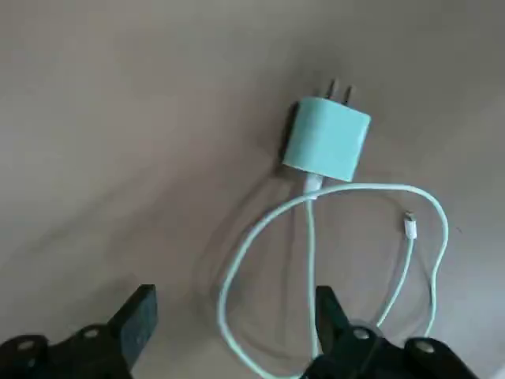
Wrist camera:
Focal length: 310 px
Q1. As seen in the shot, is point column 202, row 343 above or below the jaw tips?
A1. below

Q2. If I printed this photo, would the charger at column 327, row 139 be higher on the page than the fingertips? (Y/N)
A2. Y

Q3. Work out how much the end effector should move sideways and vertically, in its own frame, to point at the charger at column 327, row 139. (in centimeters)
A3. 5.0 cm to the right and 7.9 cm up

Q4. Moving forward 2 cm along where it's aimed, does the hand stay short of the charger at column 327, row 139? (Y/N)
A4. Y

